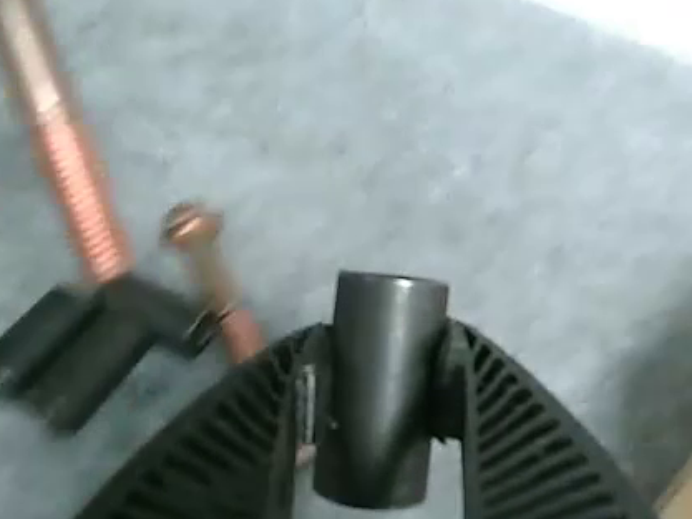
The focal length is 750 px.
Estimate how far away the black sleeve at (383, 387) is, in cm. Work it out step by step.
Actual span ≈ 3.7 cm
Endpoints: (368, 508), (397, 276)
Span in pixels = √((397 - 368)² + (508 - 276)²) = 234 px
Distance = focal length × actual span / span in pixels = 750 × 3.7 / 234 = 11.9 cm
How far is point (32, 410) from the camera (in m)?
0.199
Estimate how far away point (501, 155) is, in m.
0.331
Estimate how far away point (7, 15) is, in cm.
11.4
